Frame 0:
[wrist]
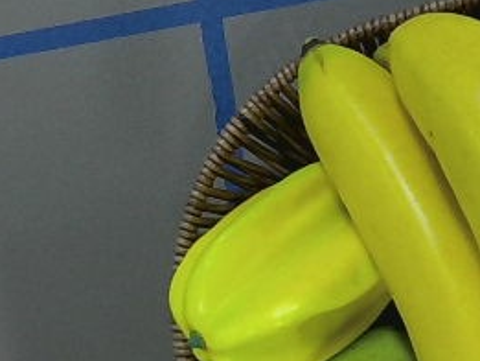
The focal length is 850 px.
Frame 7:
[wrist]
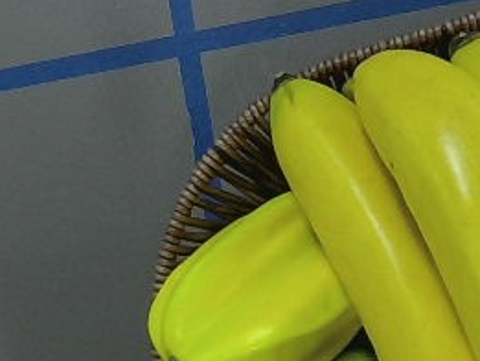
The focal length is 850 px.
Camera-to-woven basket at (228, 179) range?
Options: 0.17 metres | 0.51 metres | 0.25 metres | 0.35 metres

0.35 metres

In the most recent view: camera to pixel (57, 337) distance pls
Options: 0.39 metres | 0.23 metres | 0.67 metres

0.39 metres

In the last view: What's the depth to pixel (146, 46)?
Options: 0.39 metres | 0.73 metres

0.39 metres

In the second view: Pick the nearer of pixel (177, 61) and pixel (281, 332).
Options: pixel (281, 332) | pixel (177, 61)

pixel (281, 332)

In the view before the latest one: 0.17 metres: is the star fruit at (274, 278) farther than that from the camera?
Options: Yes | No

Yes

